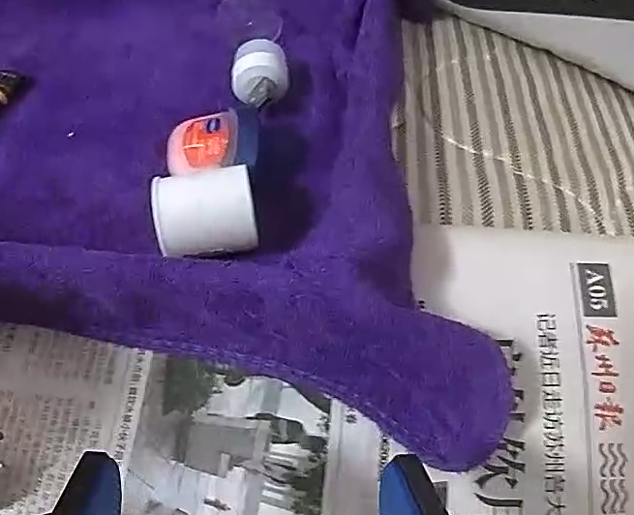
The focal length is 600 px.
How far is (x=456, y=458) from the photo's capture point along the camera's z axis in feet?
0.513

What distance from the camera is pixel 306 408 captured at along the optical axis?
17.7cm

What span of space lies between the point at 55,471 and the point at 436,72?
235 mm

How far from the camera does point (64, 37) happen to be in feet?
0.984

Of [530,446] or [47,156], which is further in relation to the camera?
[47,156]

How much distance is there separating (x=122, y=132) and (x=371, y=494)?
181mm

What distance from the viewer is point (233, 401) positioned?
180 millimetres

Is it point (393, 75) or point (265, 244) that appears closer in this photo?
point (265, 244)

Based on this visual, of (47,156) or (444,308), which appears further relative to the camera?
(47,156)

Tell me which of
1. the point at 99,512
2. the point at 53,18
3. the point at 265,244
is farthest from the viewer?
the point at 53,18

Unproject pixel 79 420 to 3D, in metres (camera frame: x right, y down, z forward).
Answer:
(-0.076, 0.052, 0.176)

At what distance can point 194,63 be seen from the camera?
10.78 inches

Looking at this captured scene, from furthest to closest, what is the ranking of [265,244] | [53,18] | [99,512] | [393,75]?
[53,18], [393,75], [265,244], [99,512]

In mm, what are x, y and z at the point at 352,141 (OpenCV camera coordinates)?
(12, -39, 199)

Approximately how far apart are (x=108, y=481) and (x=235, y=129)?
14.2 cm

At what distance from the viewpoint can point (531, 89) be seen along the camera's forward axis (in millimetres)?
264

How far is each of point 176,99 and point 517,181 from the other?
0.151 metres

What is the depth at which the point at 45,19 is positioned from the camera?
1.005 feet

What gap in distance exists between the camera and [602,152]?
0.241m

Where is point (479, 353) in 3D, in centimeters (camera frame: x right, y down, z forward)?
(4.4, 2.5, 15.3)

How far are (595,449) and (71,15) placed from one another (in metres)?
0.333

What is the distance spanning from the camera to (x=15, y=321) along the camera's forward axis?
0.638ft

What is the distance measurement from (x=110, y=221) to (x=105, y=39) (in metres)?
0.134
